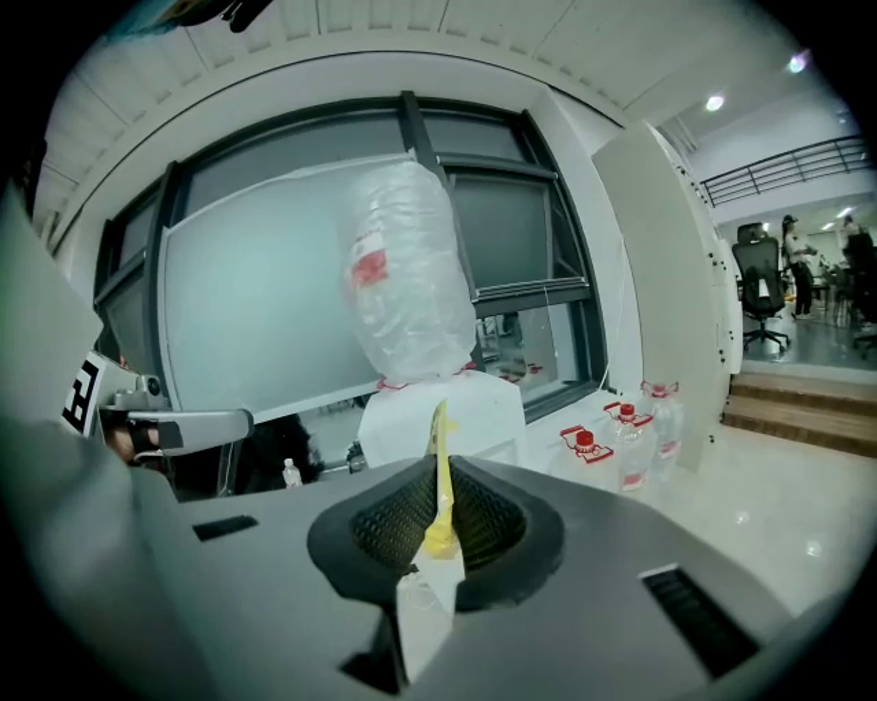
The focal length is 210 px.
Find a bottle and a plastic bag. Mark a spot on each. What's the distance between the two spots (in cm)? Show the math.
Bottle: at (291, 473), depth ≈ 73.3 cm
Plastic bag: at (406, 290), depth ≈ 35.6 cm
Difference in the image plane ≈ 89.5 cm
Depth difference = 73.3 − 35.6 = 37.7 cm
Distance = √(difference in the image plane² + depth difference²) = √(89.5² + 37.7²) = 97.1 cm
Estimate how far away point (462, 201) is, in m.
1.11
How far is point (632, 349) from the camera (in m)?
1.07
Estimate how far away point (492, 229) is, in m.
1.19
